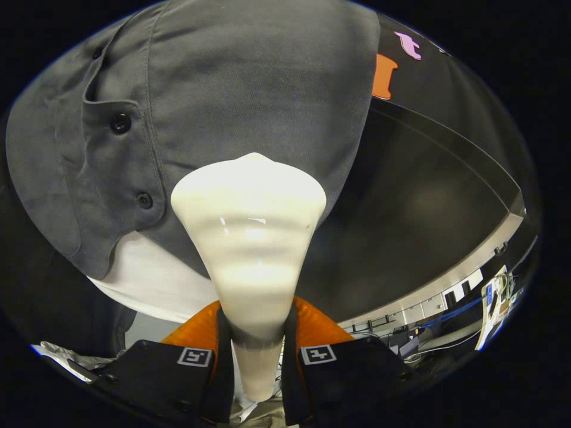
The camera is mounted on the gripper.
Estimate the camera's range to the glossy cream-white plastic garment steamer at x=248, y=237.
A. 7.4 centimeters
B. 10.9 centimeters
B
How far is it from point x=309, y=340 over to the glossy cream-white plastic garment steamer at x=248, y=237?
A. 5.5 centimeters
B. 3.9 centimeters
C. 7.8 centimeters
C
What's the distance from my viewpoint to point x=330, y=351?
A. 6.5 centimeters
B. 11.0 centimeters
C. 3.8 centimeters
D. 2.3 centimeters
A
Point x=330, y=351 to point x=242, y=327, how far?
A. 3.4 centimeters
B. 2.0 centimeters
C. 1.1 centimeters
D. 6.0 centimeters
D
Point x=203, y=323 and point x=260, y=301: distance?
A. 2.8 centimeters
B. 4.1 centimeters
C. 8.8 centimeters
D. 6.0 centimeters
B
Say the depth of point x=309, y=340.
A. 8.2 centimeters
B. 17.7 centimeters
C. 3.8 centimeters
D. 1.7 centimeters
A
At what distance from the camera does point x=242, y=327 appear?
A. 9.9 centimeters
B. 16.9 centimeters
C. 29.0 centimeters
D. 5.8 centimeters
A
